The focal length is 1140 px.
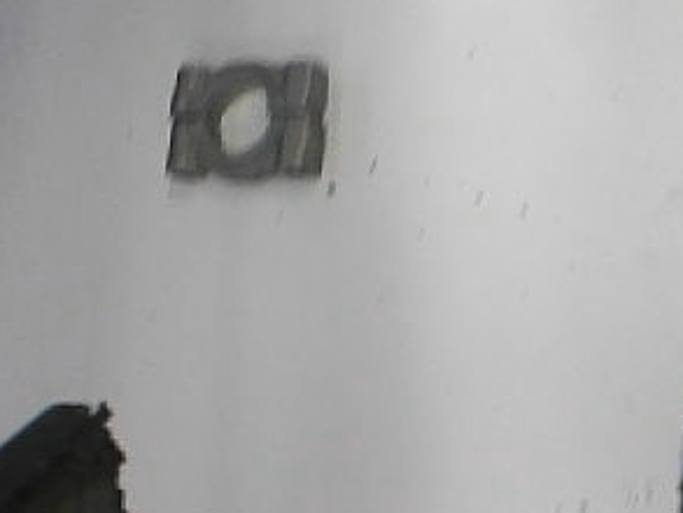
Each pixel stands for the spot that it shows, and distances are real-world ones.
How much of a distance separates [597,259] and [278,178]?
10.6 cm

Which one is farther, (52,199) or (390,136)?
(52,199)

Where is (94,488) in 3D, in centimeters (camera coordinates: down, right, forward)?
(2.1, -2.3, 10.7)

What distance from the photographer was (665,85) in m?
0.311

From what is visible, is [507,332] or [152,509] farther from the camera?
[152,509]

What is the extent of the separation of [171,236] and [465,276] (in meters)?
0.103

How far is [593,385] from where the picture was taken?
0.300m

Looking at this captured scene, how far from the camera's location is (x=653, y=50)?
31.5 cm

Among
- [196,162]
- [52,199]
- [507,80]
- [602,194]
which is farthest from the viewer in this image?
[52,199]

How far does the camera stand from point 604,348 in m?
0.301

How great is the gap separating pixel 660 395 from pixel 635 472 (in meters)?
0.020

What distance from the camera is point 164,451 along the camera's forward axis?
353mm

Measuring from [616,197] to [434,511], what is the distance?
98mm

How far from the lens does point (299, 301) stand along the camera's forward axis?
34.5cm

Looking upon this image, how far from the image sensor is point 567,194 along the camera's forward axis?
0.316 meters

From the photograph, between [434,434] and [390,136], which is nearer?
[434,434]

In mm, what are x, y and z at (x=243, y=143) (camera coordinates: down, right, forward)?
(-36, -31, 367)

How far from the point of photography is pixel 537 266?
0.314 meters

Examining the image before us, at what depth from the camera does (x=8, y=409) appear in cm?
38.3

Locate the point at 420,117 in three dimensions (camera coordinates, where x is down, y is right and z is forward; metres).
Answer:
(-0.042, 0.024, 0.343)

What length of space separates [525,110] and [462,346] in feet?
0.232

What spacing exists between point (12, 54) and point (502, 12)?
0.622ft

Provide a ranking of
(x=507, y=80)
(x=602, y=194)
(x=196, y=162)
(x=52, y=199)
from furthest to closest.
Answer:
(x=52, y=199), (x=196, y=162), (x=507, y=80), (x=602, y=194)
